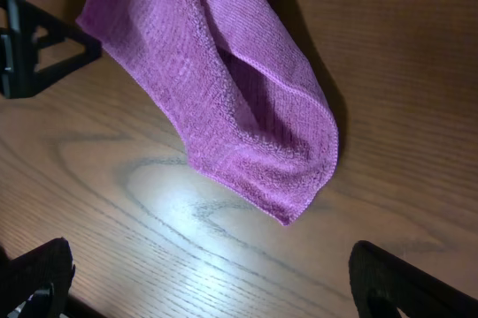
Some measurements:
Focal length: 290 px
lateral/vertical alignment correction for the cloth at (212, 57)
Move the gripper 0.3 centimeters right and 5.1 centimeters up.
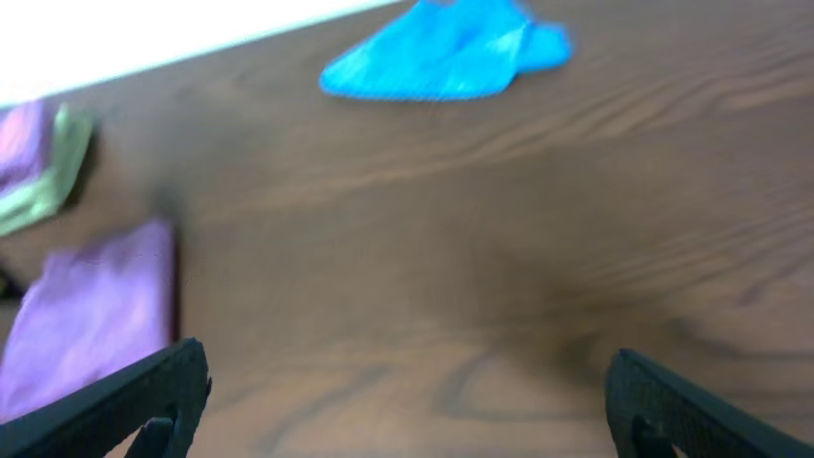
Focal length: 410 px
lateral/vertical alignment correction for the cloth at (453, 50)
Move the gripper 5.3 centimeters right and 6.0 centimeters up.
